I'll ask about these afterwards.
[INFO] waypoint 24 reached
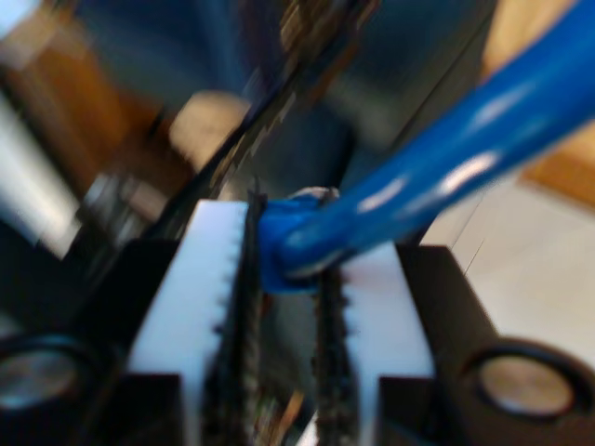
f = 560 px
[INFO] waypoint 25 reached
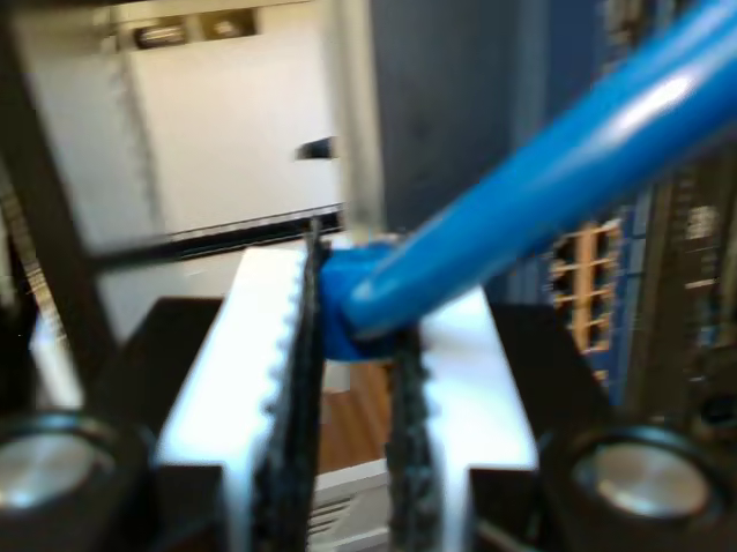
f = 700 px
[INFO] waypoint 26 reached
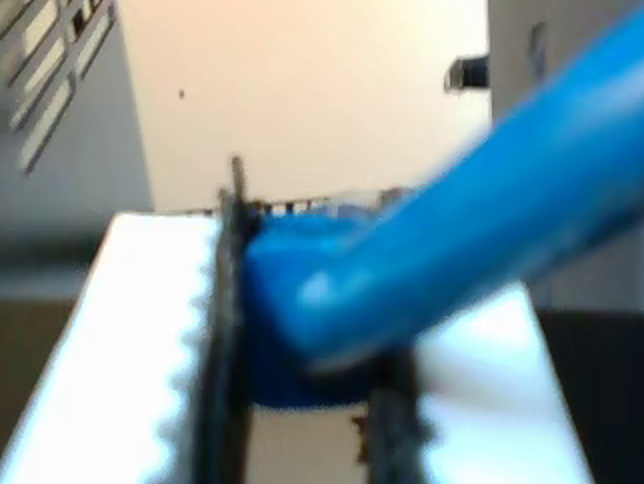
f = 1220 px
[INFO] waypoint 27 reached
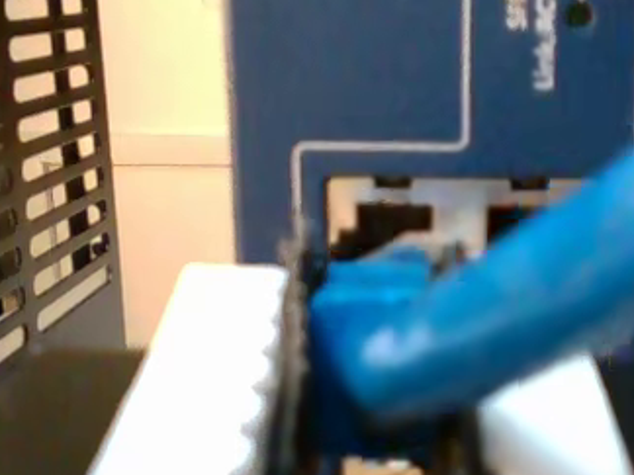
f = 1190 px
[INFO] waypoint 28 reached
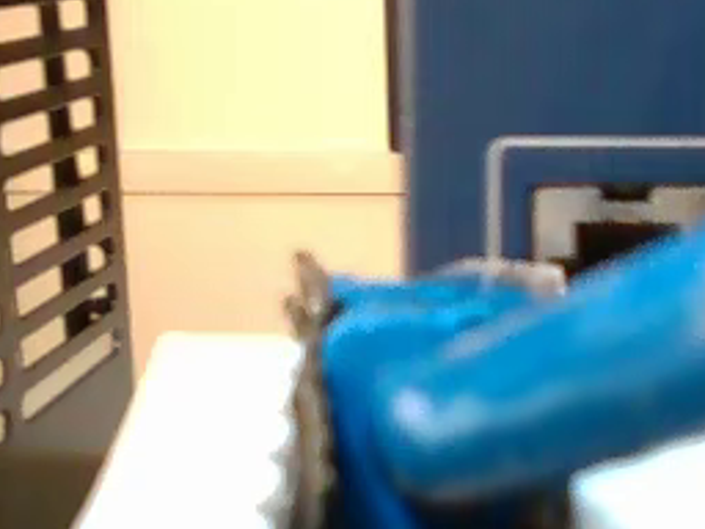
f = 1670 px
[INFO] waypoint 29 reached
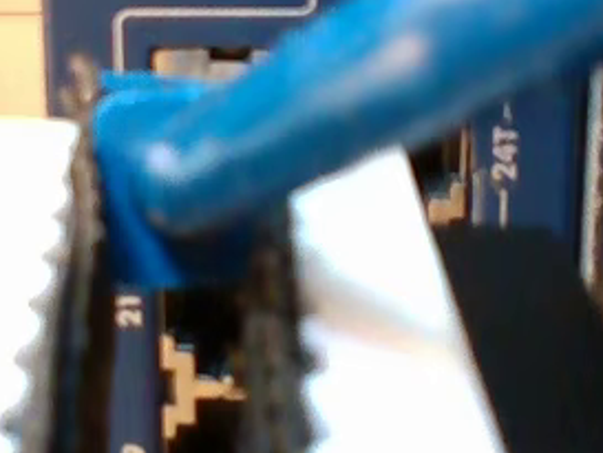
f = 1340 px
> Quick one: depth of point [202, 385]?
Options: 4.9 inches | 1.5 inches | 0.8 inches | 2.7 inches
4.9 inches
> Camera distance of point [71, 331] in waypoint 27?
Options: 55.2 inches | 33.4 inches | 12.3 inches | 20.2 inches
20.2 inches
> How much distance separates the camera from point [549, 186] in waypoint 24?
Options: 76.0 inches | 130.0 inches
76.0 inches
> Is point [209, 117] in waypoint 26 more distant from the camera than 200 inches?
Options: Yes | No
No
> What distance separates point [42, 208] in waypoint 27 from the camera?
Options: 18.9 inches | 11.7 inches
18.9 inches
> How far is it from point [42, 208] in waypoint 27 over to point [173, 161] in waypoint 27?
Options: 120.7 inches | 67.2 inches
67.2 inches
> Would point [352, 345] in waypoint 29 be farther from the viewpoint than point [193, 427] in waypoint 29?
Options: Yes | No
No
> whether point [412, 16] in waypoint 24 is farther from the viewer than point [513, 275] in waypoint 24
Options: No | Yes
No
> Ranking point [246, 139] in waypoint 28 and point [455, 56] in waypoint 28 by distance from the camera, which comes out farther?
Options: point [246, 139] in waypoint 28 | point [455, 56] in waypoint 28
point [246, 139] in waypoint 28
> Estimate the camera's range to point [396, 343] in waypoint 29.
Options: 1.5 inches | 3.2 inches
3.2 inches
